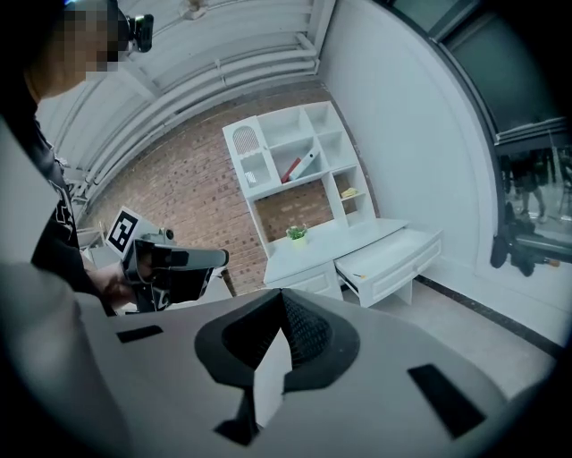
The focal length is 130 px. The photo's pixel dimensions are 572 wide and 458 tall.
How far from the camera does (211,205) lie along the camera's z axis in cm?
129.3

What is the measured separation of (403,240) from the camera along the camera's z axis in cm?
70.9

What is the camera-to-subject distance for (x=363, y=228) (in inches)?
37.13

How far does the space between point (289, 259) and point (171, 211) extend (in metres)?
1.425

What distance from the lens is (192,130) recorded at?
3.958 ft

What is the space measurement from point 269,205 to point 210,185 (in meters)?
0.656

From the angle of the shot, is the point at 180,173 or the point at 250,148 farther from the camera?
the point at 180,173

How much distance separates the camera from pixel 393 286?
458 mm

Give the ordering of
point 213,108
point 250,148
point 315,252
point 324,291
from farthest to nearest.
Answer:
point 213,108 > point 250,148 > point 315,252 > point 324,291

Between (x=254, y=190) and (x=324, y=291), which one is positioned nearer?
(x=324, y=291)

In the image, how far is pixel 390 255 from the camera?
2.117ft

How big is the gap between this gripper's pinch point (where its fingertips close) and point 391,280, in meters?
0.613

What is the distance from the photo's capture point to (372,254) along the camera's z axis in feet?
2.369

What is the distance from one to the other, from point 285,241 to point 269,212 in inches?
13.04

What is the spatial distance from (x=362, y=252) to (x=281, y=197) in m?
0.884

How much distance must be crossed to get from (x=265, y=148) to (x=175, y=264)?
1.037 metres

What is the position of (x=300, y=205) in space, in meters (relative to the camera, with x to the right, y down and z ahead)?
(0.179, -0.192, 1.327)

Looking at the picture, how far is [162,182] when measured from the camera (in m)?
1.241

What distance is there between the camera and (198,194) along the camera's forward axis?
1277mm

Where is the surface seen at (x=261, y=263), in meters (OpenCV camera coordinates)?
(-0.224, 0.408, 1.367)

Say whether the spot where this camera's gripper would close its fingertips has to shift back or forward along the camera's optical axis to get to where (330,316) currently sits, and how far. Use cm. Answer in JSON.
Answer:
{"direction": "back", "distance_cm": 4.5}

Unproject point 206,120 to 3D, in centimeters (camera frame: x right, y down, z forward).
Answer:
(-87.7, -120.5, 120.5)

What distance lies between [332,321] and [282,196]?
1.298 meters

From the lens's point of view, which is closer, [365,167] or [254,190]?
[254,190]

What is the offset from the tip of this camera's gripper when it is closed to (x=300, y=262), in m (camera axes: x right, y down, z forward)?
(0.114, 0.174, 0.675)

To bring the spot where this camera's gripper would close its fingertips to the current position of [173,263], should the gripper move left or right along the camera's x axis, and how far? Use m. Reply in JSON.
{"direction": "left", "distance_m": 0.128}

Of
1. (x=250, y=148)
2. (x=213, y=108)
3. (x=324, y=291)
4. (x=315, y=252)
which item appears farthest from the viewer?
(x=213, y=108)
